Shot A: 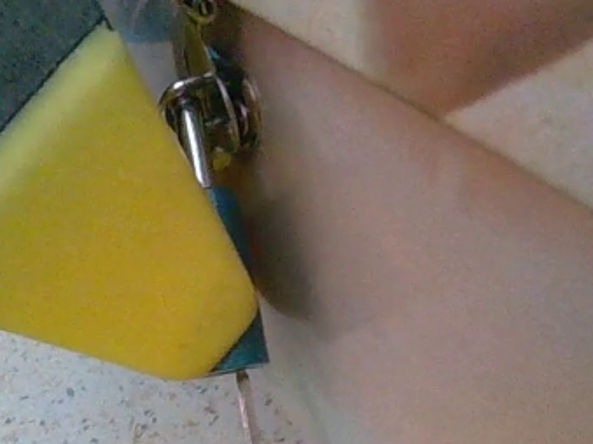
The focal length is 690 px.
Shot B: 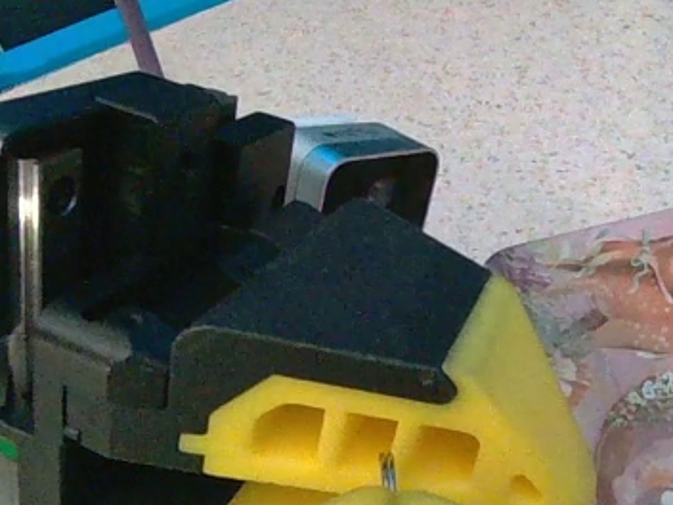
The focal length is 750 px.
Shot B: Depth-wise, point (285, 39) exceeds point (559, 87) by 9.4 cm.
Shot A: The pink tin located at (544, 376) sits 5.9 cm from the camera.
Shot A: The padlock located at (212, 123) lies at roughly 9.7 cm from the camera.
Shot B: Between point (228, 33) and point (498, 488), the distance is 50.7 cm.
